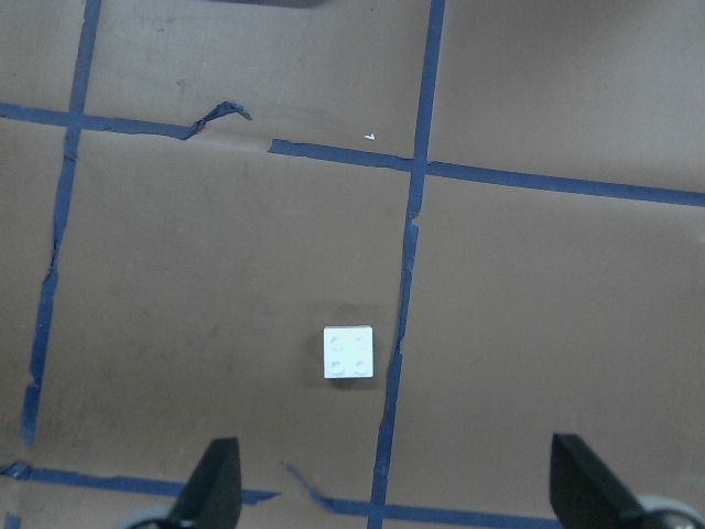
**At what distance from the camera does the surface at (498,185) appear?
[a] 36.0 cm [b] 16.5 cm [c] 78.5 cm**
a

**Please give distance of the surface at (187,309) from the surface at (102,260).
[a] 4.5 cm [b] 9.7 cm [c] 6.6 cm**
c

**Estimate, in the real 3D scene, the distance from the surface at (588,382) to the surface at (45,281).
[a] 87.1 cm [b] 132.2 cm [c] 57.4 cm [d] 37.9 cm**
d

**How far away from the viewer does the surface at (45,281) sit?
[a] 261.0 cm [b] 132.6 cm [c] 34.2 cm [d] 67.3 cm**
c

**Given 20 cm, is the surface at (588,382) nearer the camera than that?
[a] No [b] Yes**
a

